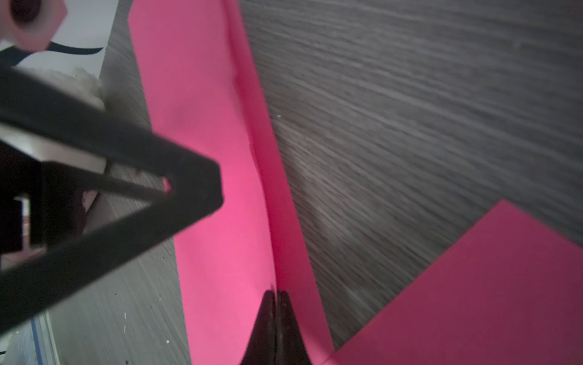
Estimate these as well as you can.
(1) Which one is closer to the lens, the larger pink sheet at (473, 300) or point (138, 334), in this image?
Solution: The larger pink sheet at (473, 300) is nearer.
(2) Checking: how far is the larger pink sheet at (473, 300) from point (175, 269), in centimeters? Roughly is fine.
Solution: Estimated: 16 cm.
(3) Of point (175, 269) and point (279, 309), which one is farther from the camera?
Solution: Point (175, 269) lies farther out.
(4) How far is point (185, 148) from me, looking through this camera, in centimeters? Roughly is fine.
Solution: Close to 5 cm.
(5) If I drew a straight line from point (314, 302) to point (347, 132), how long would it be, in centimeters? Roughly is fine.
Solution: Looks like 7 cm.
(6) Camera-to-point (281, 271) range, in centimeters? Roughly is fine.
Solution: Around 10 cm.
